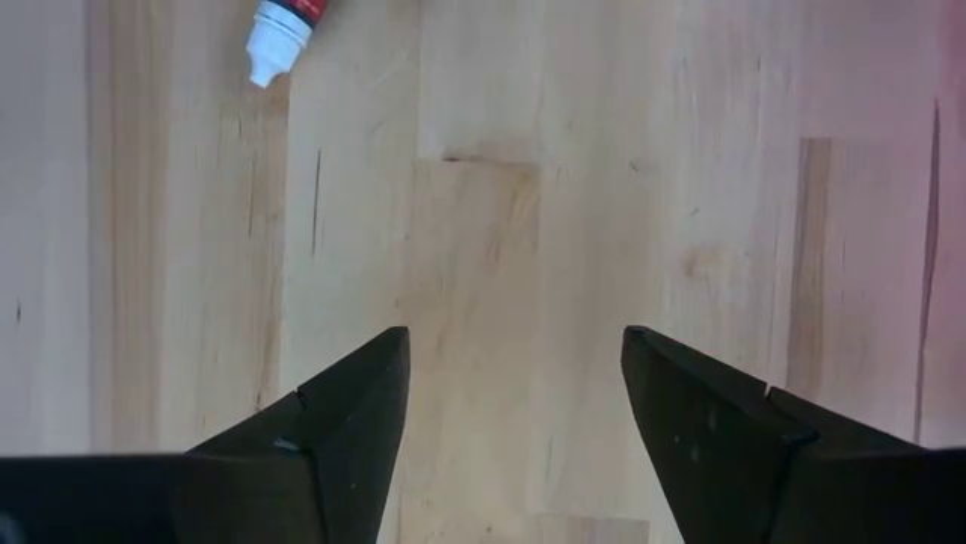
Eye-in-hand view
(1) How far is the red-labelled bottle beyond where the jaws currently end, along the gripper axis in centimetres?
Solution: I'd say 7.9 centimetres.
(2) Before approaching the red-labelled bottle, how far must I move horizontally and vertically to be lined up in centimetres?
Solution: Adjust 7.7 centimetres left and 6.7 centimetres up.
